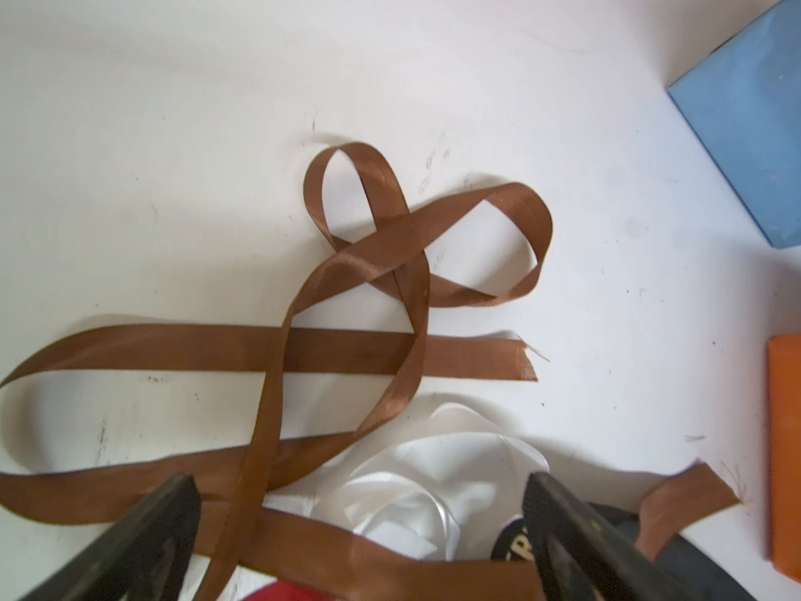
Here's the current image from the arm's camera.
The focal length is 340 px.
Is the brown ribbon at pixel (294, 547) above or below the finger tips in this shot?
Below.
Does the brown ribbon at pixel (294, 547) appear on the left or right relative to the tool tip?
Left.
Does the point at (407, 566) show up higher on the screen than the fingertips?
No.
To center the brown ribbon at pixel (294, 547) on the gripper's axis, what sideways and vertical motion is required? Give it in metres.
Left by 0.029 metres, down by 0.067 metres.
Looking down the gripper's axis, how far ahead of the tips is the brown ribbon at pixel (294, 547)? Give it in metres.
0.022 metres.
